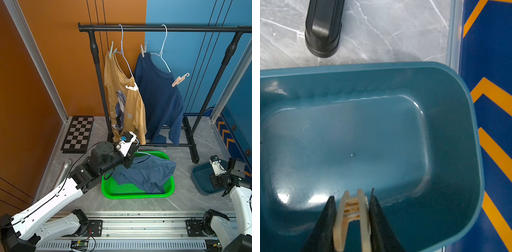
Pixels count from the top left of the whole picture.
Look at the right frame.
> Checking: how far is the blue bin at (450, 130) from my camera right now (mm)?
About 195 mm from the camera.
> How far is point (411, 189) from where the picture was taken (mm)?
Roughly 212 mm.
> How far is point (447, 18) from where the picture was taken (mm)?
Depth: 262 mm.
> which is nearer, point (444, 162) or point (297, 61)
Point (297, 61) is nearer.
